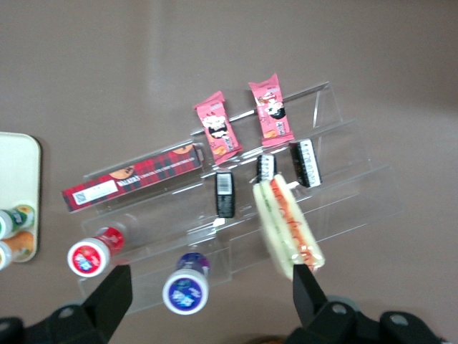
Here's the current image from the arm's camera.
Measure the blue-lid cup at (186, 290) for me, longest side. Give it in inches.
3.4
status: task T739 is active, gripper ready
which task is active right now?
task T739
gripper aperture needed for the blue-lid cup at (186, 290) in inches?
2.1
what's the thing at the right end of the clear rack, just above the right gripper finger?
it looks like a wrapped sandwich with a pale outside and an orange filling.
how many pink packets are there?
two pink packets
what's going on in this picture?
a black gripper is over a grey-brown surface with a clear stepped rack holding pink packets, a long red box, small black items, white-and-coloured containers and what looks like a wrapped sandwich, with part of a pale tray at the left edge.
